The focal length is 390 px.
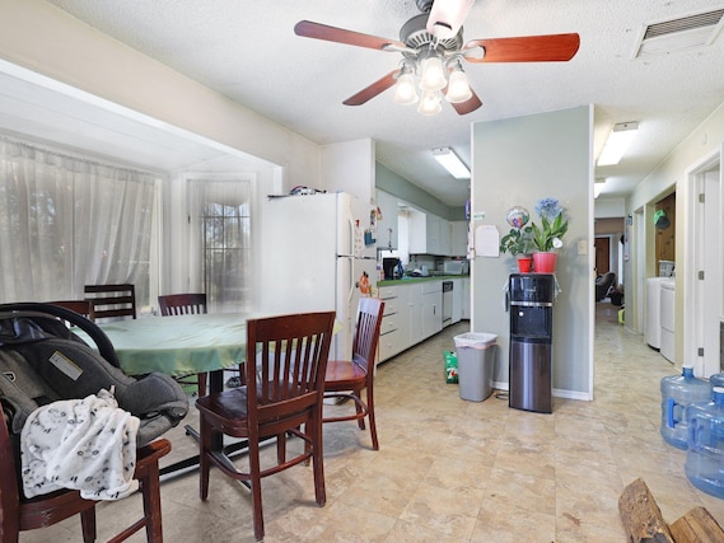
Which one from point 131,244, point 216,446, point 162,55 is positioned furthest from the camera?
point 131,244

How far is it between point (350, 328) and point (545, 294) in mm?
1574

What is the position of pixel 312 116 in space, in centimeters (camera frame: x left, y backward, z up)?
(42, -338, 134)

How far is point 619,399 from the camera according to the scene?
121 inches

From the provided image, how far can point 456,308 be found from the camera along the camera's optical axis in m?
7.18

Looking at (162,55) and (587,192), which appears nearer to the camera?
(162,55)

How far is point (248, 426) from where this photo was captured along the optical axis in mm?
1553

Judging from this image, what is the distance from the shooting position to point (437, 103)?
2.12 m

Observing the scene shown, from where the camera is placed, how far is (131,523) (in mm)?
1685

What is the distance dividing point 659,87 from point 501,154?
1155 mm

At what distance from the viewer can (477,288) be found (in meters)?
3.48

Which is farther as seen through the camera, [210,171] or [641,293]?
[641,293]

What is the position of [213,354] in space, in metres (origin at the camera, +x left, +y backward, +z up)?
(0.61, -1.64, -0.34)

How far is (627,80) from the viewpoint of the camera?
2.62 meters

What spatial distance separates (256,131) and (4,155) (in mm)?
1725

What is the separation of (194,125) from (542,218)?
8.92 ft

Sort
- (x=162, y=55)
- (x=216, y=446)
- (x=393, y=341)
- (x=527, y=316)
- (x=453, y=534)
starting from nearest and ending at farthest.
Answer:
1. (x=453, y=534)
2. (x=216, y=446)
3. (x=162, y=55)
4. (x=527, y=316)
5. (x=393, y=341)

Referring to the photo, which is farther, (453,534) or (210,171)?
(210,171)

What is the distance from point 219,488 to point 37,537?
0.69m

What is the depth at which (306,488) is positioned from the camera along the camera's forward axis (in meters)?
1.93

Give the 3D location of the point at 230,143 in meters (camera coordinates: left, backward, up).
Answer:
(1.02, -3.09, 1.01)

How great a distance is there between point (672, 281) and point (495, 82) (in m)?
3.34

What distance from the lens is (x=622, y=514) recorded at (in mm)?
1626
